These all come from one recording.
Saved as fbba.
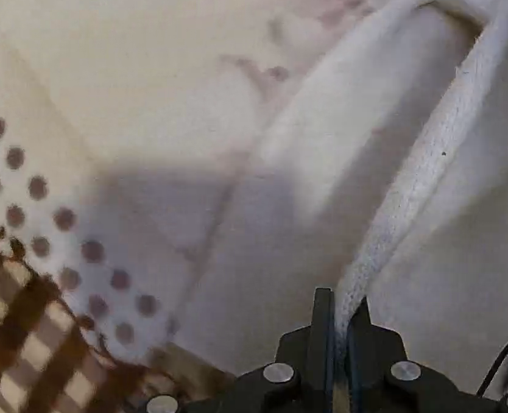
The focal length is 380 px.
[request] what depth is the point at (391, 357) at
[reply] 7.8 centimetres
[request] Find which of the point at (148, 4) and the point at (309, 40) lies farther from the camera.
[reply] the point at (309, 40)
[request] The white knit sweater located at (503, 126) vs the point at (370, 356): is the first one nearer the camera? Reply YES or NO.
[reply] NO
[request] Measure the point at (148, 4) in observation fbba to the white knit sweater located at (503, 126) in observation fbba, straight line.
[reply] 27.0 centimetres
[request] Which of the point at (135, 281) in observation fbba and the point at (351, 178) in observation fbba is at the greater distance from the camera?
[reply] the point at (351, 178) in observation fbba
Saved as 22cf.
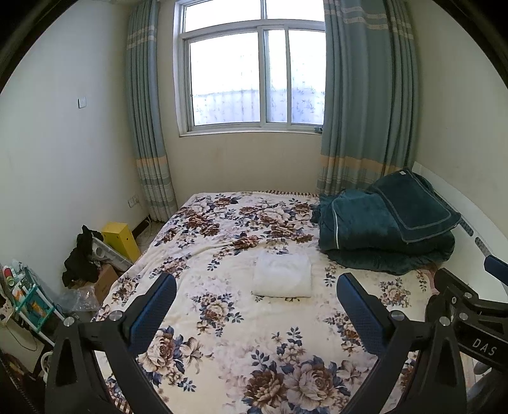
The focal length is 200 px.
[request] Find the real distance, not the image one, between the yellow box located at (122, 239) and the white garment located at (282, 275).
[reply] 138.4 centimetres
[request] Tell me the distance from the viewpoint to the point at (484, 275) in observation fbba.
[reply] 22.8 centimetres
